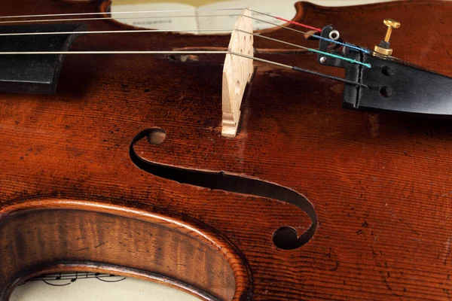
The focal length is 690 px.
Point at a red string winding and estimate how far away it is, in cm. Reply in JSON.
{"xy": [299, 24], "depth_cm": 28.6}
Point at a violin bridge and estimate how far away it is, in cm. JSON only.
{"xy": [236, 74], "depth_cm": 26.6}
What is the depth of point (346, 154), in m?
0.261
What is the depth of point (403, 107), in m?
0.255
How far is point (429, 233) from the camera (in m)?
0.239
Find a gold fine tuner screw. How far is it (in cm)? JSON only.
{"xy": [387, 37], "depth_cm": 26.8}
